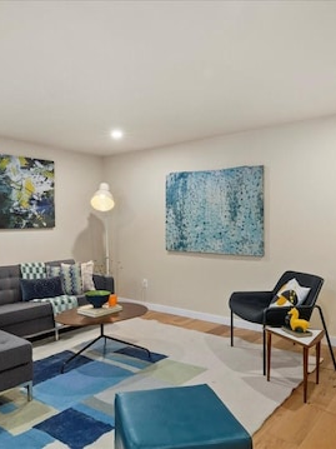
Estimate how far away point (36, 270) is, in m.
4.383
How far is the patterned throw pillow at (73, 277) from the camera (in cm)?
446.5
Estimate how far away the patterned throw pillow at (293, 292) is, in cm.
337.5
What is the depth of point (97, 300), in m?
3.420
